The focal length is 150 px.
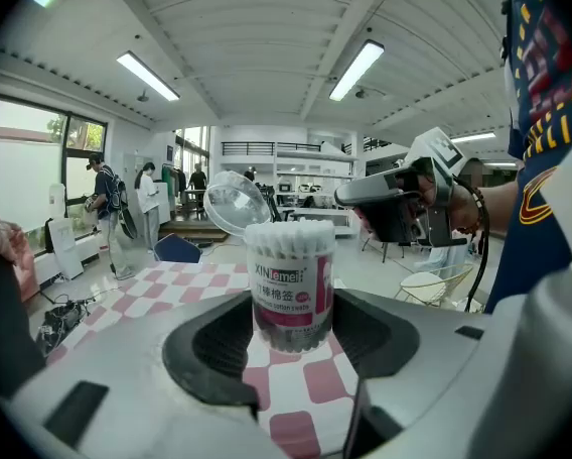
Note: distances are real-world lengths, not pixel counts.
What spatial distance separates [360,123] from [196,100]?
12.437 ft

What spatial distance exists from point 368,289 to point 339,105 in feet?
11.14

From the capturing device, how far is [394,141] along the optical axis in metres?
3.29

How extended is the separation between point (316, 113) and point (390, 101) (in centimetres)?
160.9

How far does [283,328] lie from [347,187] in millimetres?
150

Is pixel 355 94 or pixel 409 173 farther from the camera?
pixel 355 94

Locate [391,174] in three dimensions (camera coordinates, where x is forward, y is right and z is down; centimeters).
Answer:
(14.0, 11.6, -6.0)

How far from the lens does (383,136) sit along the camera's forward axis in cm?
324.3

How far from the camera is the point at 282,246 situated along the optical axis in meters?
0.07

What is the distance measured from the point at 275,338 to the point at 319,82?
2788 millimetres

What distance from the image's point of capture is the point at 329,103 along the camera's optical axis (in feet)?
7.99

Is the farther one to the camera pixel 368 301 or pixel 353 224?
pixel 353 224

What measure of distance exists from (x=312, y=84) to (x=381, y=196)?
2887mm

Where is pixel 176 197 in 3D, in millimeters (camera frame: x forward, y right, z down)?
(3774, -3115, -874)

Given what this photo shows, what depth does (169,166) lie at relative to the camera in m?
3.37

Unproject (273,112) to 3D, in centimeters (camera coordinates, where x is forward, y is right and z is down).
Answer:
(296.1, -31.8, -270.0)

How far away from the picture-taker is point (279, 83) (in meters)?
1.91

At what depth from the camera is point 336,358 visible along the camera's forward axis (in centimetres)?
25.4

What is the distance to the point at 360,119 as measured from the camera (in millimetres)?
2959

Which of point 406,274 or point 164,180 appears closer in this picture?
point 406,274

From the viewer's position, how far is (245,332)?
0.08 metres

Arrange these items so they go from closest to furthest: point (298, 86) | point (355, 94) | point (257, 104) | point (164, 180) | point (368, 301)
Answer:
point (368, 301), point (355, 94), point (298, 86), point (257, 104), point (164, 180)

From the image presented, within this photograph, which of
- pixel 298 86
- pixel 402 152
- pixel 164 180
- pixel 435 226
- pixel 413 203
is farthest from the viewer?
pixel 402 152
